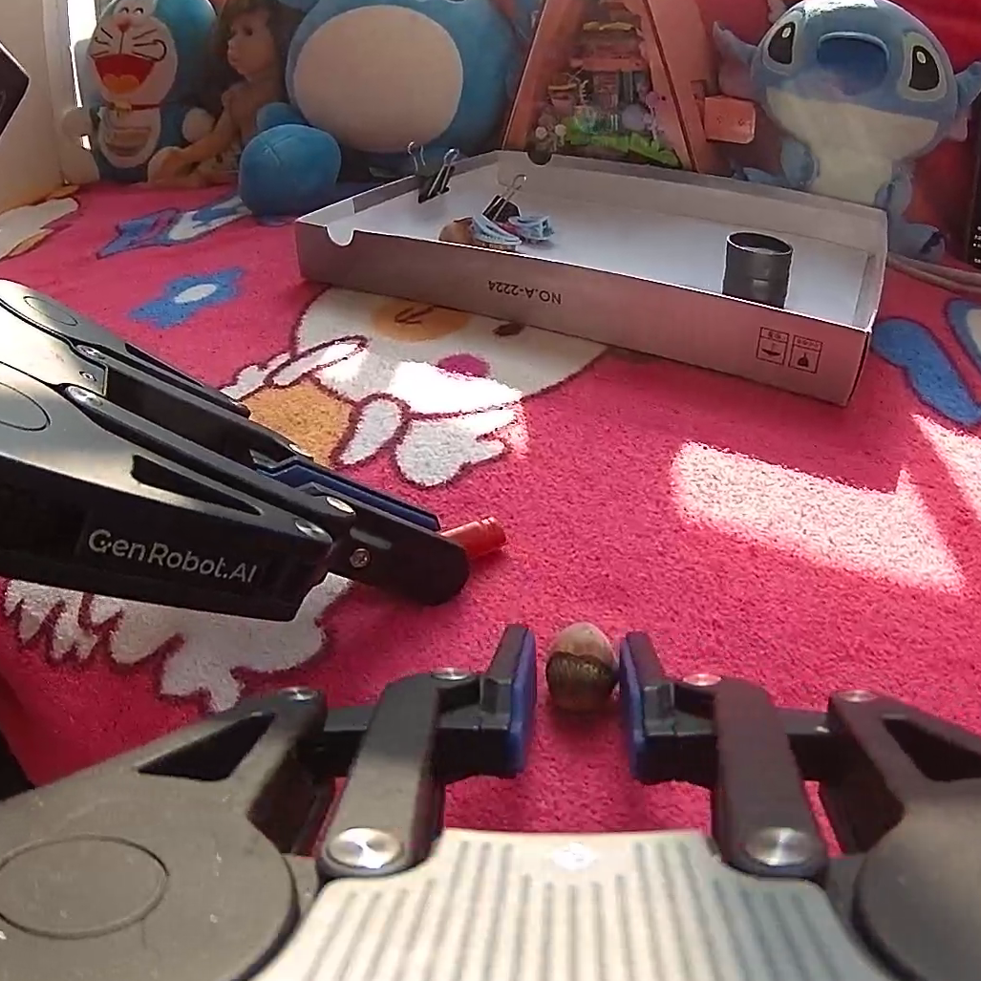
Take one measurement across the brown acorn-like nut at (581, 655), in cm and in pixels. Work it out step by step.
True size ≈ 2.2 cm
Endpoints: (578, 714), (584, 622)
Size in pixels = √((584 - 578)² + (714 - 622)²) = 92 px
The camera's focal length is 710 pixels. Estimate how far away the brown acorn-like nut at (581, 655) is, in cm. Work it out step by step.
Distance from the camera = focal length × true size / size in pixels = 710 × 2.2 / 92 = 17.0 cm
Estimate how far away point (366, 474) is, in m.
0.234
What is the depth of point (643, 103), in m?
0.474
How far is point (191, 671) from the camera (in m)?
0.164
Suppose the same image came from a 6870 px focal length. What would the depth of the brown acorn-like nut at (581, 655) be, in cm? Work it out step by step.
Distance from the camera = focal length × true size / size in pixels = 6870 × 2.2 / 92 = 164.3 cm
